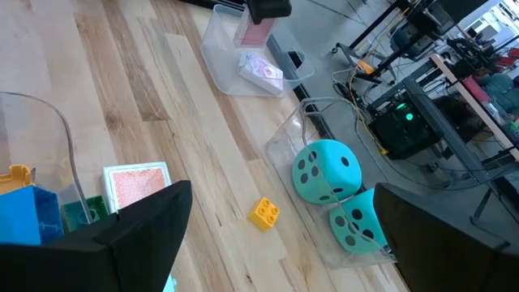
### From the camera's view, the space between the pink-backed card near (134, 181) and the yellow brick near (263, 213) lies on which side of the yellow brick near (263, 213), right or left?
Left.

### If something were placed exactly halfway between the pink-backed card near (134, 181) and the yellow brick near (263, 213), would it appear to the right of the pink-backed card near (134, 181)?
Yes.

